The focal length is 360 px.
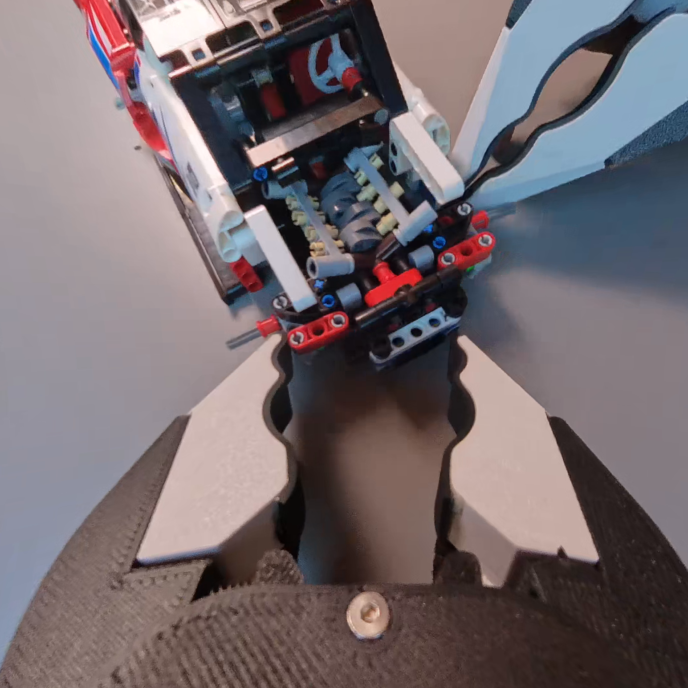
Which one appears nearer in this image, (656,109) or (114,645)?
(114,645)

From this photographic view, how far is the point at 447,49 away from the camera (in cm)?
21.3

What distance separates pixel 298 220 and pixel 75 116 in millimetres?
182

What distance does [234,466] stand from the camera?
0.254ft

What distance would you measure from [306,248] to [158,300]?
81mm

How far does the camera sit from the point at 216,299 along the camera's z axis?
17.5cm

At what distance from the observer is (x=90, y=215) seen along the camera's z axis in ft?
0.659

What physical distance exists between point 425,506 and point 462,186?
0.116m

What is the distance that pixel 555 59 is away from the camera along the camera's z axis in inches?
4.85

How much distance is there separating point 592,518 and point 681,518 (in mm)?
99

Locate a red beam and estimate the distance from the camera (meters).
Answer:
(318, 333), 0.132 meters

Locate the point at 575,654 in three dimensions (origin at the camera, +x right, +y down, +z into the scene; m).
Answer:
(0.030, 0.040, 0.041)

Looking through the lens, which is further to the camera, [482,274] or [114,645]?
[482,274]

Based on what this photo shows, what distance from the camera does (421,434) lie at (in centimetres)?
14.0

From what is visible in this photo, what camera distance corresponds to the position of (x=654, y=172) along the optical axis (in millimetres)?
168

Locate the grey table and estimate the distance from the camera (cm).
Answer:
[637, 405], 13.2 cm

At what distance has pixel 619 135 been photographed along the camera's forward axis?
4.91 inches

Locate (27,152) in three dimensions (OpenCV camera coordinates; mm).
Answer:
(-173, -104, 222)

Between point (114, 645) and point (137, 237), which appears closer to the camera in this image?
point (114, 645)
